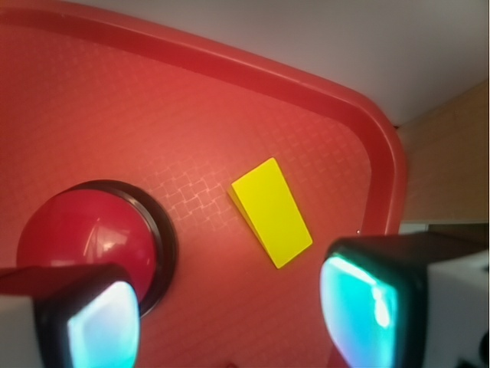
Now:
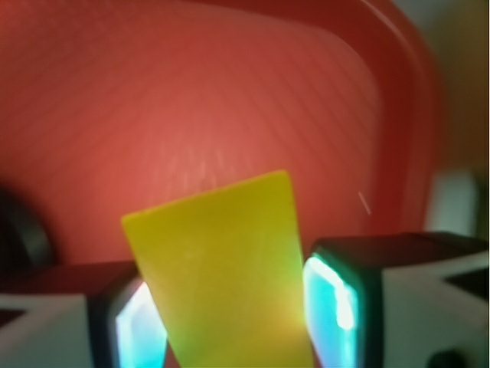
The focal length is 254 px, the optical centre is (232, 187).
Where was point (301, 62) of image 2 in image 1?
[328, 144]
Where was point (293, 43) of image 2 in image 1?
[325, 132]
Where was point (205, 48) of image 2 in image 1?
[271, 128]
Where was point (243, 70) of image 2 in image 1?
[293, 145]
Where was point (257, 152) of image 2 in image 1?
[297, 198]
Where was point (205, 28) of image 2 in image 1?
[272, 115]
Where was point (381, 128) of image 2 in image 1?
[373, 191]
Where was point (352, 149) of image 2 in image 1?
[354, 202]
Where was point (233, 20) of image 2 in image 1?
[290, 112]
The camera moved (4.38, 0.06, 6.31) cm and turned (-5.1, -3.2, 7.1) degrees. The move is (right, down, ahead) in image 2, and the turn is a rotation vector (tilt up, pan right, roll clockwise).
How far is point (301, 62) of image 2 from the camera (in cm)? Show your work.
In image 1: (328, 144)
Lens distortion: small
Without the rotation = (328, 144) rotated by (5.1, 3.2, -7.1) degrees = (339, 106)
Parallax in y = 106 - 62 = 44 px
Pixels from centre = 106 - 187 = -81 px
Depth = (focal length × move down - pixels from centre × move ahead) / parallax = (254 × 0.06 - (-81) × 6.31) / 44 = (15.24 - (-511.11)) / 44 = 526.35 / 44 = 12.0 cm
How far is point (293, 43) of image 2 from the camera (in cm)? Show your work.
In image 1: (325, 132)
Lens distortion: small
Without the rotation = (325, 132) rotated by (5.1, 3.2, -7.1) degrees = (335, 94)
Parallax in y = 94 - 43 = 51 px
Pixels from centre = 94 - 187 = -93 px
Depth = (focal length × move down - pixels from centre × move ahead) / parallax = (254 × 0.06 - (-93) × 6.31) / 51 = (15.24 - (-586.83)) / 51 = 602.07 / 51 = 11.8 cm
